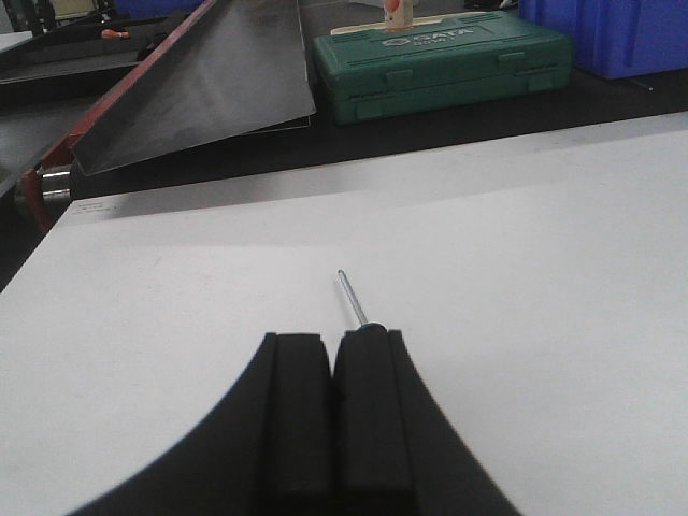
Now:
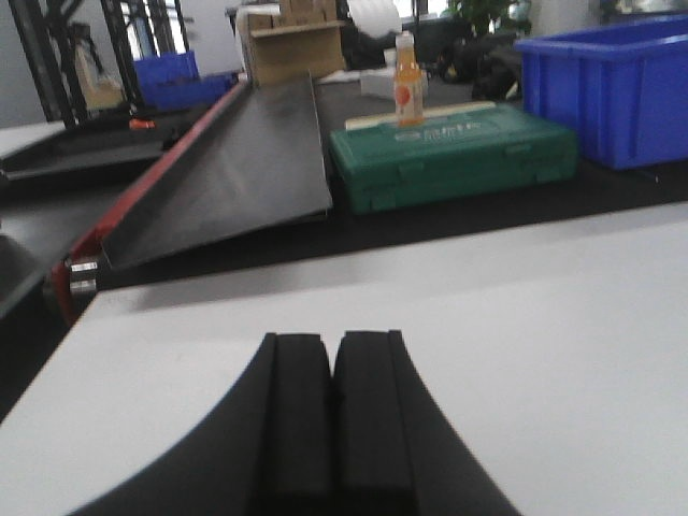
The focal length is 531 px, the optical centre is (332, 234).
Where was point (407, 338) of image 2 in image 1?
[390, 244]
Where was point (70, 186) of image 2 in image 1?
[40, 97]
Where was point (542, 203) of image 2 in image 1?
[532, 114]
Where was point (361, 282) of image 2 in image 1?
[344, 191]
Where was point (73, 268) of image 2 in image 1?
[45, 176]
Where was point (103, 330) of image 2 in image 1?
[79, 237]
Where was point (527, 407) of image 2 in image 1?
[506, 308]
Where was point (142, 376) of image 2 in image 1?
[120, 281]
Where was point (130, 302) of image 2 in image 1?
[106, 210]
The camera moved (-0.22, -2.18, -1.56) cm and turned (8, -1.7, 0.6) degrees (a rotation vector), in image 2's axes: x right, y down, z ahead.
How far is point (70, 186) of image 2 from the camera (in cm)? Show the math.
In image 1: (40, 97)
Lens distortion: small
Corrected for the turn = (40, 97) rotated by (-8, 1.7, -0.6) degrees = (66, 178)
Parallax in y = 178 - 186 = -8 px, too small to triangulate
Depth by eye ≈ 161.0 cm
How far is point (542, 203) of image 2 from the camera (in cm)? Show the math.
In image 1: (532, 114)
Lens distortion: small
Corrected for the turn = (532, 114) rotated by (-8, 1.7, -0.6) degrees = (545, 187)
Parallax in y = 187 - 203 = -16 px
Pixels from centre = 187 - 234 = -47 px
Depth = (focal length · move down - pixels from centre · move ahead) / parallax = (531 · (-2.18) - (-47) · (-1.56)) / (-16) = (-1157.58 - 73.32) / (-16) = -1230.9 / (-16) = 76.9 cm
